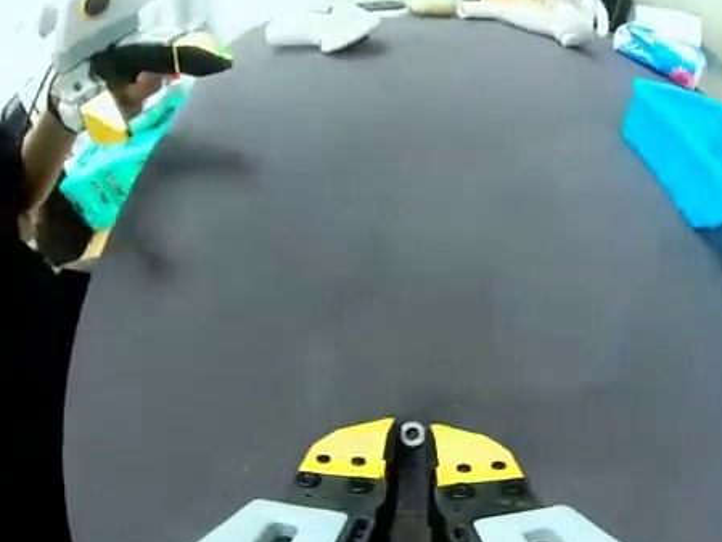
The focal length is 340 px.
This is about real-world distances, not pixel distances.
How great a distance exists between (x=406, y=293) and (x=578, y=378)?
0.087 m

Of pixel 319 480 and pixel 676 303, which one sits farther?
pixel 676 303

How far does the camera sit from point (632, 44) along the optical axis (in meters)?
0.288

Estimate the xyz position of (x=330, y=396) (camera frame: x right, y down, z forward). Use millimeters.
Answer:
(-13, 51, 132)

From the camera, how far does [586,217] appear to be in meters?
0.163

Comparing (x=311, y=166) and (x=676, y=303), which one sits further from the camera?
(x=311, y=166)

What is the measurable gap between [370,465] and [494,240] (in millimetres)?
125

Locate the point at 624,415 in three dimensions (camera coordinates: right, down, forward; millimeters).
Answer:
(112, 66, 106)

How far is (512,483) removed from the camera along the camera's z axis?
65 mm

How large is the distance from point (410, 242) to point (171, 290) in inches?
5.28

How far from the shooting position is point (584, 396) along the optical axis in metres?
0.115

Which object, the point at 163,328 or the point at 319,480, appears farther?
the point at 163,328

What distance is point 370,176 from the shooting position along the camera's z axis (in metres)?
0.195

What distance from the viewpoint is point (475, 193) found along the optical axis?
179 mm

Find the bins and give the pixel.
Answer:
(705, 156)

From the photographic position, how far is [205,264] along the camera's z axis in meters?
0.176

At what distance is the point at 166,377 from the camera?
14.3 centimetres

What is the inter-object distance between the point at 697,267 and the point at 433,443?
0.647 ft
